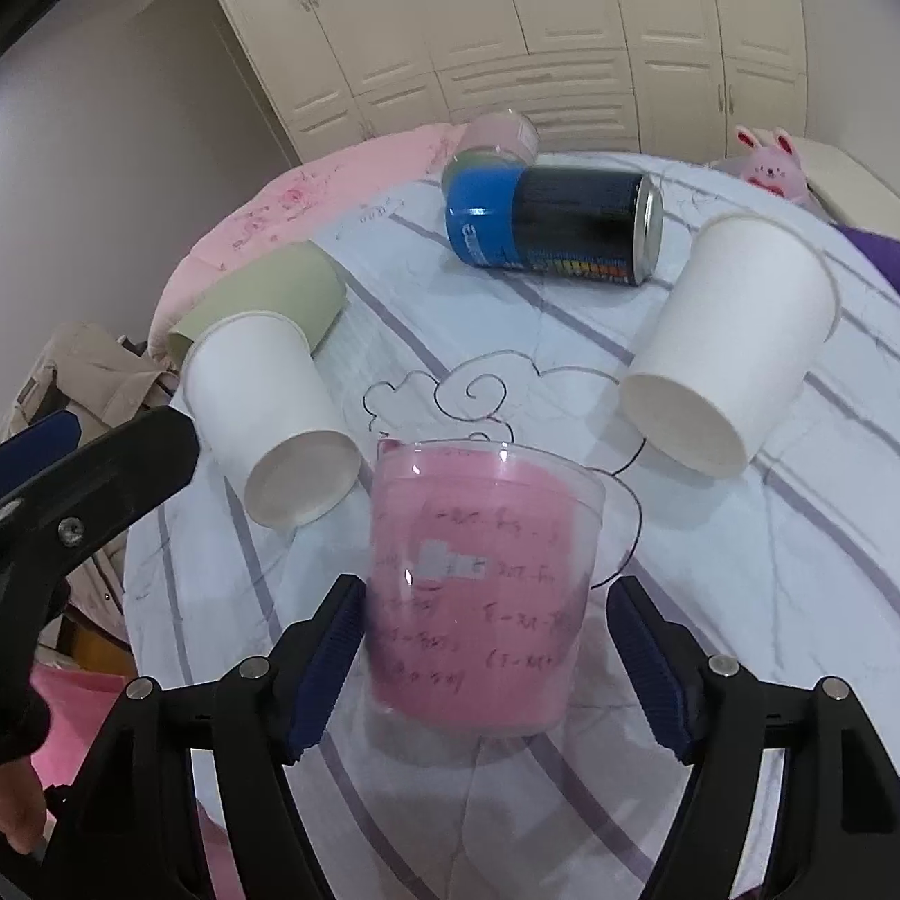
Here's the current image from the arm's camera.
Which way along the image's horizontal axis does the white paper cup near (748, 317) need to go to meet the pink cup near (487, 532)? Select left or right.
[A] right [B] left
[B]
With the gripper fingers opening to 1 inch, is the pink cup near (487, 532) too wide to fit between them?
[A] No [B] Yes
[B]
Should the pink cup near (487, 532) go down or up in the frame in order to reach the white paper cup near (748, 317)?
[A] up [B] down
[A]
